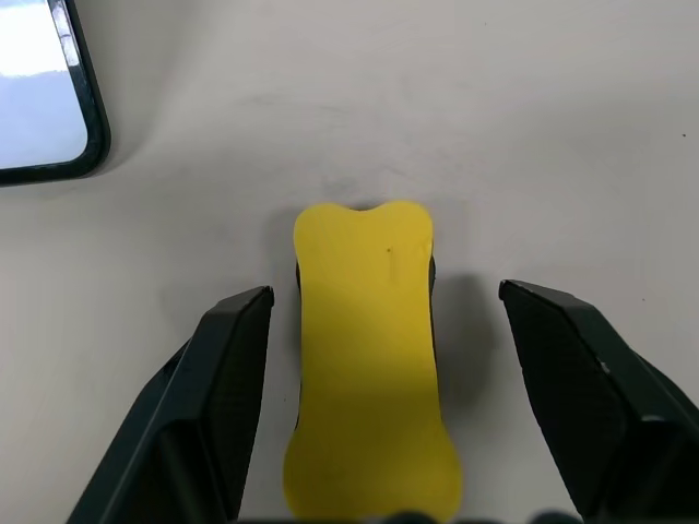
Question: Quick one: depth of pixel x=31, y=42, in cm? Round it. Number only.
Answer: 11

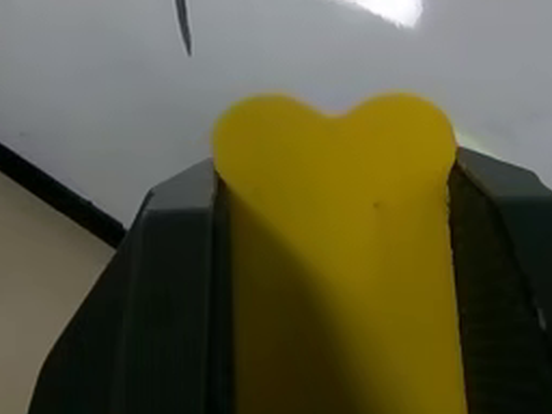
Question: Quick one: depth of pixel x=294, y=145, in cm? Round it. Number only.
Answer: 9

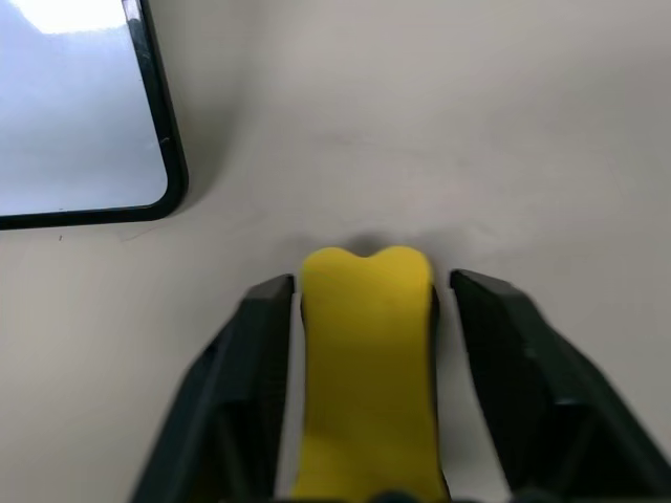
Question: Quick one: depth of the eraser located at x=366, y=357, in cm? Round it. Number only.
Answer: 9

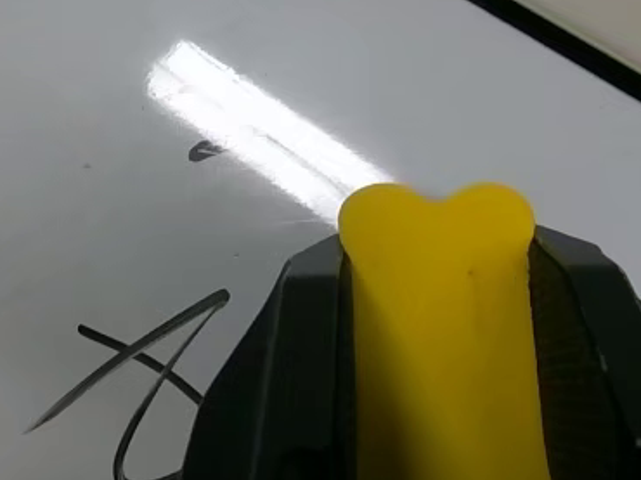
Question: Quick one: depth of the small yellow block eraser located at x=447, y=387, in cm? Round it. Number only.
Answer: 9

